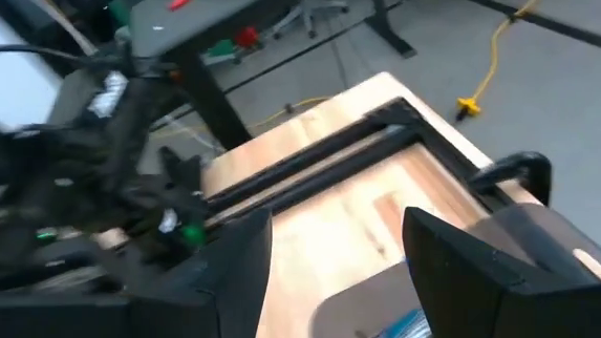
Range to the bar at <405, 333>? 10.6 inches
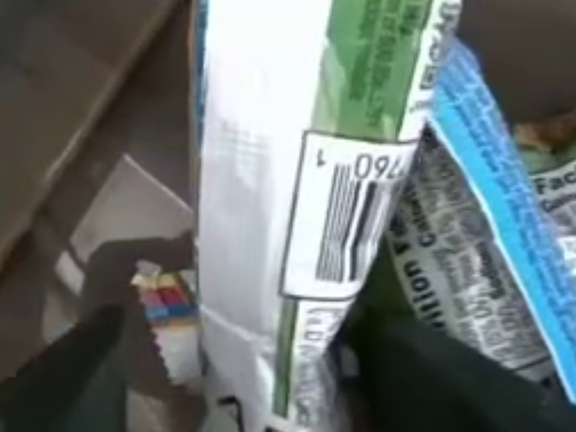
Range to the white-and-green granola bar at <312, 136>? 3.6 inches
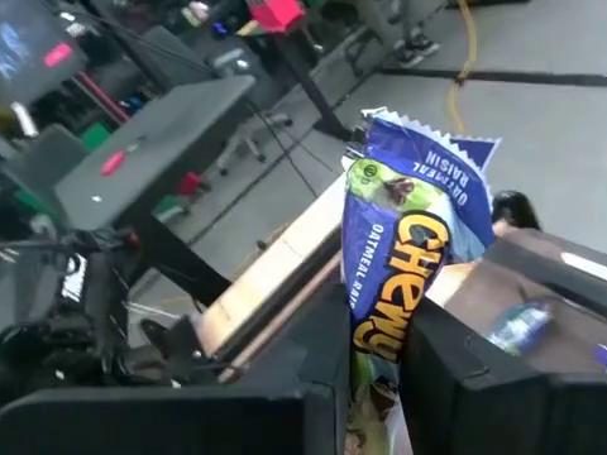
Range to the surface at <517, 403>? 1.7 inches
